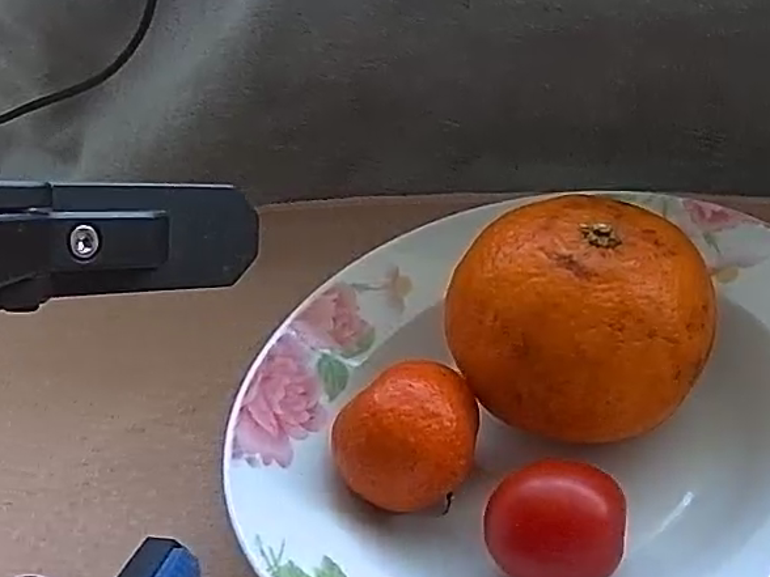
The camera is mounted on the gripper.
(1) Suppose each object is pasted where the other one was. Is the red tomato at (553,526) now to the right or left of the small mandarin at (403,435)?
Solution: Left
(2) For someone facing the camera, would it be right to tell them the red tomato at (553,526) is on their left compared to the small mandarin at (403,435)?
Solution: Yes
